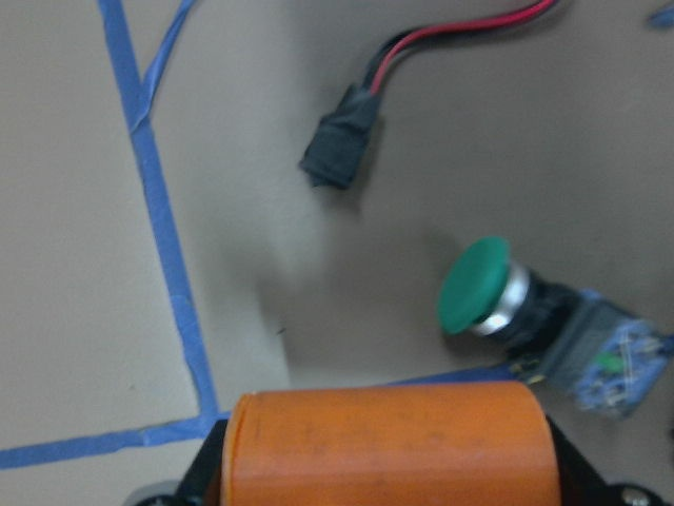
Can you tell whether the black connector at pixel (333,155) is broader than 3 centimetres?
Answer:
Nope.
what depth is the orange cylinder at pixel (471,443) at
(in centimeters)
Answer:
11.2 centimetres.
What's the camera depth reading for the green button at pixel (474,285), in centimeters?
Answer:
17.1 centimetres.
